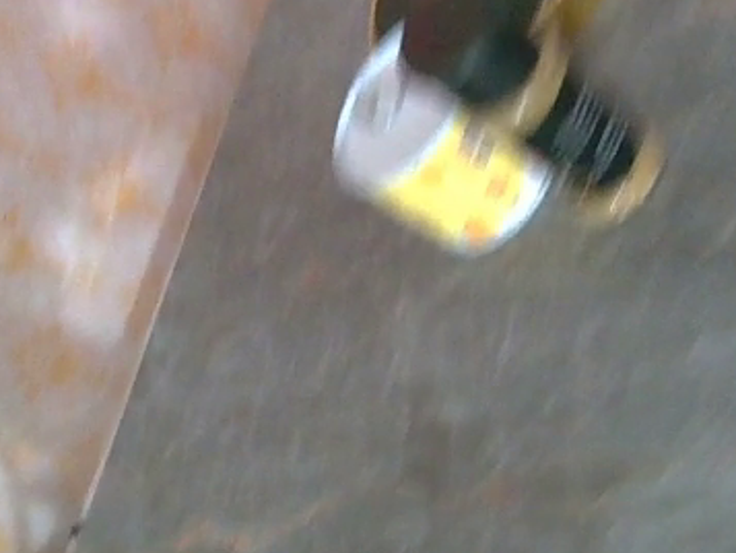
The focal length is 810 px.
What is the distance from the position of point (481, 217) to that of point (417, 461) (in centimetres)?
10.6

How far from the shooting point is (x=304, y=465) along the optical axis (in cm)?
39.2

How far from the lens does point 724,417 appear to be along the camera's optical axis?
253mm

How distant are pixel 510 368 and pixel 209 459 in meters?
0.210

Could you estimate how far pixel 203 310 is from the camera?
52.3cm

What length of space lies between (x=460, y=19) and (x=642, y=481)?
0.523ft

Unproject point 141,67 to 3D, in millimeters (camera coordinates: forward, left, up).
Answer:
(644, 181, 166)

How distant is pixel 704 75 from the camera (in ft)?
1.005

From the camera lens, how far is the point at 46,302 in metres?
0.606

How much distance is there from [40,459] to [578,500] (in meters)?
0.468

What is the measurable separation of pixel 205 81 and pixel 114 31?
8.4 cm

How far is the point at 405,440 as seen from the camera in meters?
0.349

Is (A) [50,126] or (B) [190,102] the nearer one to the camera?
(A) [50,126]

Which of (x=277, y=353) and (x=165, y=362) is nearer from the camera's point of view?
(x=277, y=353)

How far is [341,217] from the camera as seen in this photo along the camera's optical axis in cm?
44.6

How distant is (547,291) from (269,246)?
216 millimetres

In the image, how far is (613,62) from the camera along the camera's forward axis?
0.341 m

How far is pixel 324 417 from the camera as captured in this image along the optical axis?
39.4 cm

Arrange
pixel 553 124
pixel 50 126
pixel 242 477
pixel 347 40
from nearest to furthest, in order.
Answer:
pixel 553 124, pixel 242 477, pixel 347 40, pixel 50 126

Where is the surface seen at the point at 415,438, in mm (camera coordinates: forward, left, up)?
(346, -20, -70)

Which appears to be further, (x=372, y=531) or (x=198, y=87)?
(x=198, y=87)

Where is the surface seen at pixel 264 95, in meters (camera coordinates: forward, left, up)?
(0.567, 0.072, 0.125)

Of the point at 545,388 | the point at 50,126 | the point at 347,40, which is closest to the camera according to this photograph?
the point at 545,388
